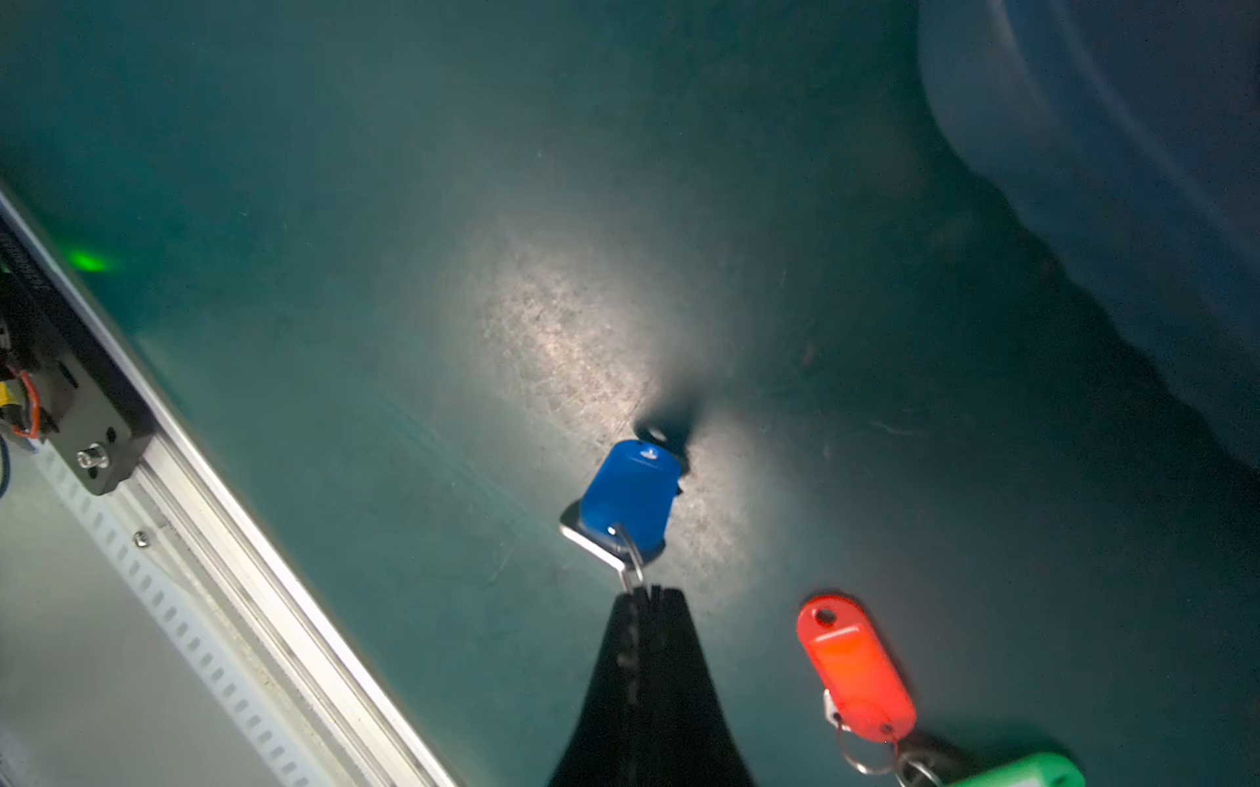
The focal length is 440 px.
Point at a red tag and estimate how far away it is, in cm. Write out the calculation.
Location: (855, 667)
Edge pixels: (817, 597), (893, 740)
Apparent size = sqrt((893 - 817)^2 + (740 - 597)^2) = 162 px
True size: about 5.2 cm
Depth = focal length * true size / apparent size = 440 * 5.2 / 162 = 14.1 cm
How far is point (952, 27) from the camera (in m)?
0.10
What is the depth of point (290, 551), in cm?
21.5
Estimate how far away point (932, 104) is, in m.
0.10
